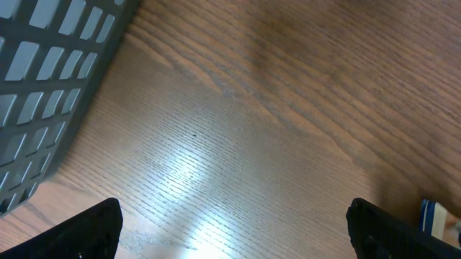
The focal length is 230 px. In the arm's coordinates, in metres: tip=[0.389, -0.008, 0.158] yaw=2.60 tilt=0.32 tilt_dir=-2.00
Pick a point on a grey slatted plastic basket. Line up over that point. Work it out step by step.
Grey slatted plastic basket: pixel (61, 34)
Where the gripper would land: (236, 139)
Gap right in the image: about -0.116 m
Gap up in the image: about 0.086 m
Image right, in the arm's axes = (cos(yaw), sin(yaw)) = (cos(2.60), sin(2.60)) = (-0.857, 0.516)
Image up, in the arm's axes = (-sin(yaw), cos(yaw)) = (-0.516, -0.857)
Move = gap right * image right + gap up * image up = -0.116 * (-0.857, 0.516) + 0.086 * (-0.516, -0.857) = (0.055, -0.134) m
New position = tip + move = (0.389, -0.008) + (0.055, -0.134) = (0.444, -0.142) m
Distance to move = sqrt(0.055^2 + (-0.134)^2) = 0.145 m
Lined up to begin with (within 0.02 m)? 0.145 >= 0.02, so no
